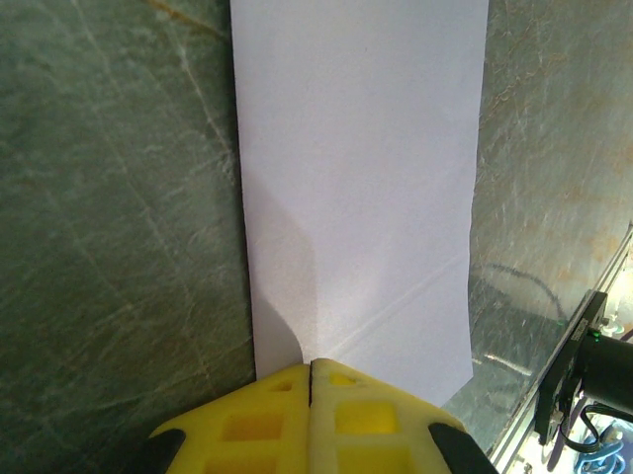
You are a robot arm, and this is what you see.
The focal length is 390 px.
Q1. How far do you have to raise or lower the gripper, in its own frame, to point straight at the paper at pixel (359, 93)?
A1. Up by 6.3 centimetres.

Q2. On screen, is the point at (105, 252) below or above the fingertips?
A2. Above.

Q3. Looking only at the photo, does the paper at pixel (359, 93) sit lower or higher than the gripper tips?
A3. Higher.

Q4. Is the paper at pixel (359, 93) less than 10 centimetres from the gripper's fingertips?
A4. Yep.

